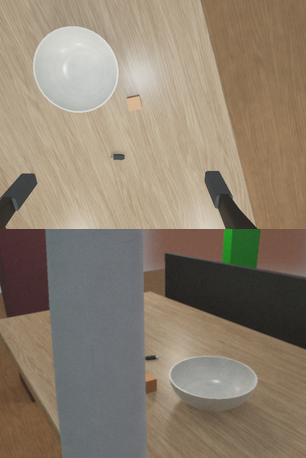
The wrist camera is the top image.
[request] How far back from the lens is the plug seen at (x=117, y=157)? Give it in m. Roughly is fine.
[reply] 0.47 m.
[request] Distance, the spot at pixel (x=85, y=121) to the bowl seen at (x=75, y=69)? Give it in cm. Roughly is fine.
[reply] I get 12 cm.
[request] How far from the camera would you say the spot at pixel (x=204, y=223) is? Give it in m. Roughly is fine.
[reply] It's roughly 0.53 m from the lens.
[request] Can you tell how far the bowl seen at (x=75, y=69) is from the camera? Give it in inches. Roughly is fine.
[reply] 17 in.
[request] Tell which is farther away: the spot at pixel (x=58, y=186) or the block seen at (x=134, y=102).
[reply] The spot at pixel (x=58, y=186) lies farther out.
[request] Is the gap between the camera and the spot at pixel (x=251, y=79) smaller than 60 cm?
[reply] No.
